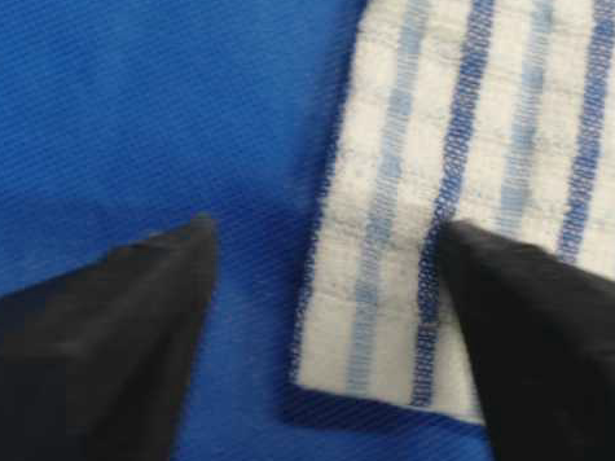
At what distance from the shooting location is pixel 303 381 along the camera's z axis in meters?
0.16

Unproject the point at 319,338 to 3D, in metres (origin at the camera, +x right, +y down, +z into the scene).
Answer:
(0.002, 0.021, 0.157)

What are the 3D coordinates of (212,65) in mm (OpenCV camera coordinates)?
(-19, -33, 163)

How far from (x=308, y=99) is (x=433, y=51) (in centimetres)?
2.7

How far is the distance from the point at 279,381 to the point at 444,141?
5.8 centimetres

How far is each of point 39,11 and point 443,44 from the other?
81 millimetres

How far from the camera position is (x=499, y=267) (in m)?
0.13

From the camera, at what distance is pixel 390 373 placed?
15.7cm

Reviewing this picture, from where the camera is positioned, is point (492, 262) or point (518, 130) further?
point (518, 130)

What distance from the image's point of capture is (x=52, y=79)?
15.9 centimetres

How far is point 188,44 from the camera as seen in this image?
16.2cm

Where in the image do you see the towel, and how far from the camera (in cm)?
(523, 102), 16.7 cm

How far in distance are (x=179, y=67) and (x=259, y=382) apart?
6.4 centimetres

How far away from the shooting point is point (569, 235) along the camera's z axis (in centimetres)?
16.7

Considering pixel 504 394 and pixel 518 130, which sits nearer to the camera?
pixel 504 394

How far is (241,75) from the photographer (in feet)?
0.54

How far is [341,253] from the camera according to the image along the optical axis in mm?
158
